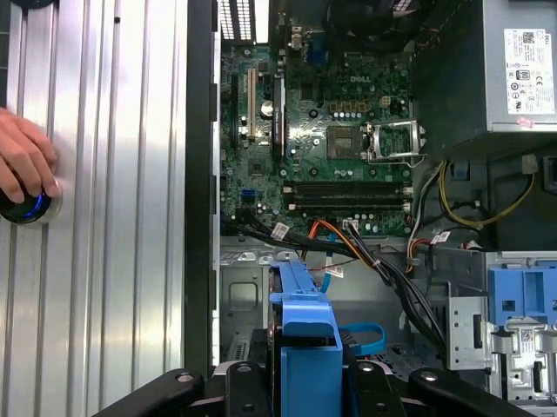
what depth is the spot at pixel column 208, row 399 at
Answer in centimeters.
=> about 10.3 centimeters
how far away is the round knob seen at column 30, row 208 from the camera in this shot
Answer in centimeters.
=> about 40.6 centimeters
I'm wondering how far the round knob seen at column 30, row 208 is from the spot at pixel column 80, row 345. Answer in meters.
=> about 0.182 meters
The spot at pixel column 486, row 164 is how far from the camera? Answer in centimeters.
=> about 45.2 centimeters
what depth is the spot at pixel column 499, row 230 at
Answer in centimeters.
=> about 42.3 centimeters
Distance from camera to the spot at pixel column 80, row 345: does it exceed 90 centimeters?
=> nope
